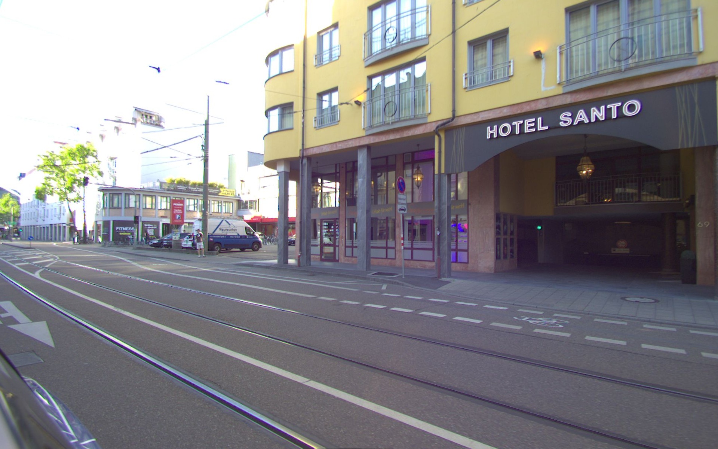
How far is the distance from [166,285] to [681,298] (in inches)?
515

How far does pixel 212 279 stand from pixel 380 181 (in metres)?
13.4

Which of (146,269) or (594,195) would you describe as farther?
(146,269)

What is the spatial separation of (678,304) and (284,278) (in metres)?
10.6

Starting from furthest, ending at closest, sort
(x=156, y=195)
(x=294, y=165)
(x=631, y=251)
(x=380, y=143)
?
(x=156, y=195), (x=631, y=251), (x=294, y=165), (x=380, y=143)

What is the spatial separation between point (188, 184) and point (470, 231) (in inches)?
1650

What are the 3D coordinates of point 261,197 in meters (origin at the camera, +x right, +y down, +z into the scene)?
(-13.06, -3.58, 53.32)

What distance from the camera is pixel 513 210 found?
16166 millimetres

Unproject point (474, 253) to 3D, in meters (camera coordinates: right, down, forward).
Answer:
(4.79, 1.18, 14.78)

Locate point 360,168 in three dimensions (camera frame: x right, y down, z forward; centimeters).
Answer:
(35, -262, 1860)

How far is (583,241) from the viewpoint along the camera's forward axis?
1097 inches

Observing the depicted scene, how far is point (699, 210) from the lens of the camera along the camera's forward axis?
44.6 ft

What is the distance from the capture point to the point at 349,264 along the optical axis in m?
18.0

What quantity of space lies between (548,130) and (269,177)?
46190 millimetres

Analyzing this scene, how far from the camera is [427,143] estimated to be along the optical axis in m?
15.3

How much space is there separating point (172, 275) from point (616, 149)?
62.0ft

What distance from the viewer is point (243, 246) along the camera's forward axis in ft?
97.5

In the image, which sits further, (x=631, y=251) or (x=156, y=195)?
(x=156, y=195)

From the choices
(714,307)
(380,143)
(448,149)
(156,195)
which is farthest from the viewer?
(156,195)

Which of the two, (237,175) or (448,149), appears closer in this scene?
(448,149)

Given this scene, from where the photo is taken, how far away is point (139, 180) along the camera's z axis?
4945 cm

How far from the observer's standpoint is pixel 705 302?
7.84 m

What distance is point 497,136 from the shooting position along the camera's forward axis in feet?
37.8
